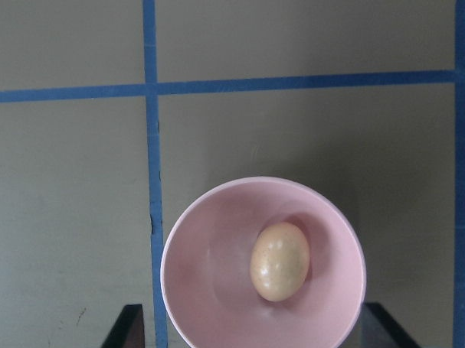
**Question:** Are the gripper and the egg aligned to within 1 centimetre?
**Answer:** No.

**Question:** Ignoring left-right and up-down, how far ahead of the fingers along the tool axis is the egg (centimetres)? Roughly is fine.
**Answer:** ~9 centimetres.

